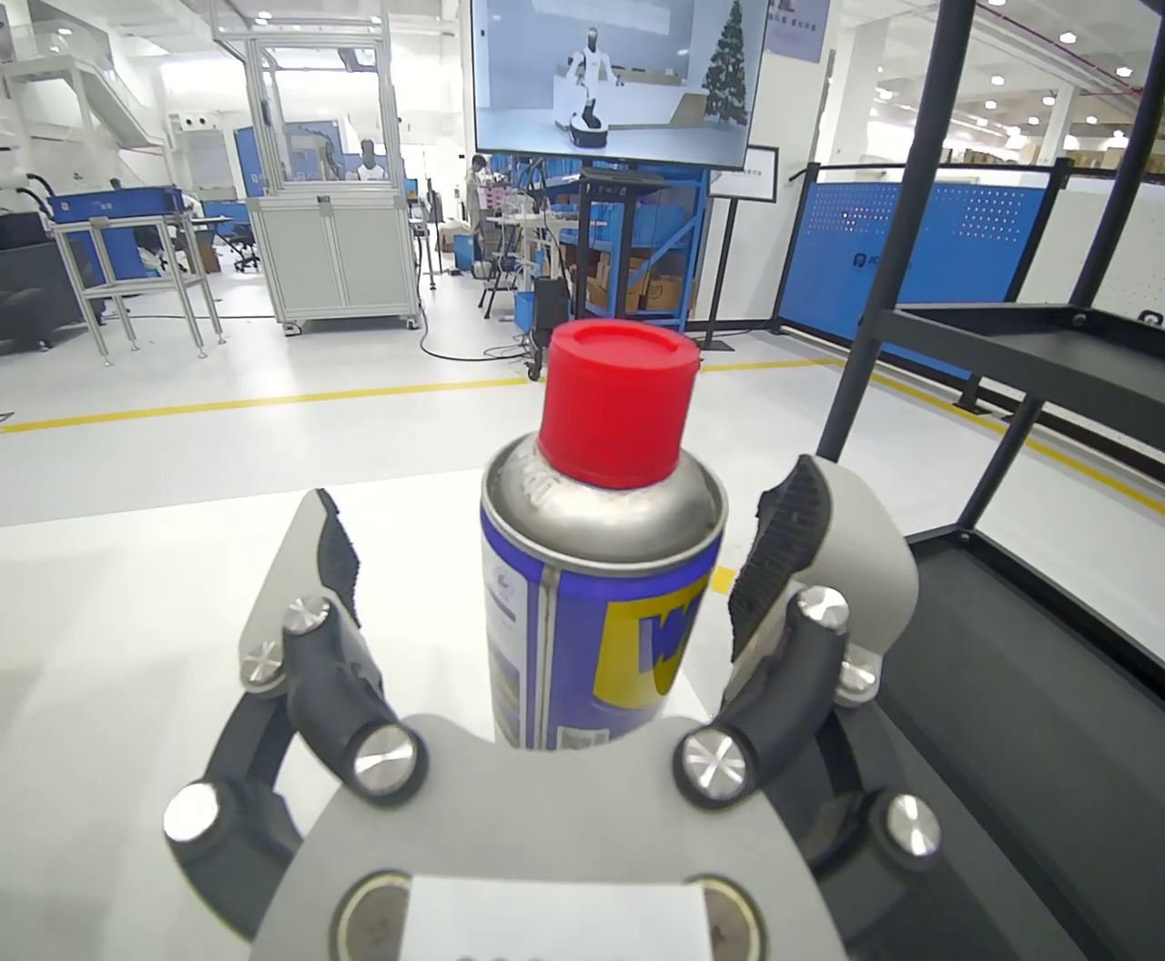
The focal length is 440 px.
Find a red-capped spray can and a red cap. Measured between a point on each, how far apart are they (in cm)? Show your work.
Red-capped spray can: pixel (601, 547), depth ≈ 9.3 cm
Red cap: pixel (619, 410), depth ≈ 8.9 cm
Offset in the image plane ≈ 2.9 cm
Depth offset = 9.3 - 8.9 = 0.4 cm
Distance = √(offset in the image plane² + depth offset²) = √(2.9² + 0.4²) = 2.9 cm
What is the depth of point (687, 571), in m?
0.10
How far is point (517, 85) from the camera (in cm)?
198.0
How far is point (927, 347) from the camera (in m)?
0.34
